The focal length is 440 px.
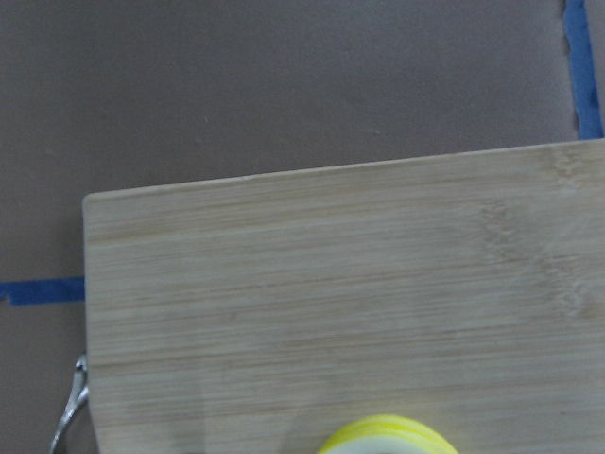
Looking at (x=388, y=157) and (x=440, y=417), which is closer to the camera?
(x=440, y=417)

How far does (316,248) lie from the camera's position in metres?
0.174

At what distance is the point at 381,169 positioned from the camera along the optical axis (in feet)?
0.580

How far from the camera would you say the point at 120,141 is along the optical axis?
7.82 inches

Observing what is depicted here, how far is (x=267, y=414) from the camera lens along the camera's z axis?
168 millimetres

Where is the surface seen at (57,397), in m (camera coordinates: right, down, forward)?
(-0.107, 0.075, 0.189)

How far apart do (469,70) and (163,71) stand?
138mm

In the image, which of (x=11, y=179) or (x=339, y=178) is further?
(x=11, y=179)

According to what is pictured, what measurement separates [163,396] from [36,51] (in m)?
0.167

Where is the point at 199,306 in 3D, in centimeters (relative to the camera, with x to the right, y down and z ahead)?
(-4.1, 3.2, 17.4)

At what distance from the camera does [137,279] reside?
17.6 cm

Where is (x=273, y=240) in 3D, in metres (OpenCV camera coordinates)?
(-0.012, 0.006, 0.176)

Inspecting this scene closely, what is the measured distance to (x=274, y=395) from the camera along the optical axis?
16.9 cm

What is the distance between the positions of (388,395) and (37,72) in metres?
0.210

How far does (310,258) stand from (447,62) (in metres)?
0.108

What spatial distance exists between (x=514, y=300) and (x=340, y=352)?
70mm

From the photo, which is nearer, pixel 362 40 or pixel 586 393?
pixel 586 393

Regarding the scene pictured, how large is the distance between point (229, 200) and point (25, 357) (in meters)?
0.115

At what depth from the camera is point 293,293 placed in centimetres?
17.3

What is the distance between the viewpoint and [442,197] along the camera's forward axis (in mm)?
175

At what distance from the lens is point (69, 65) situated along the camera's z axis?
202mm
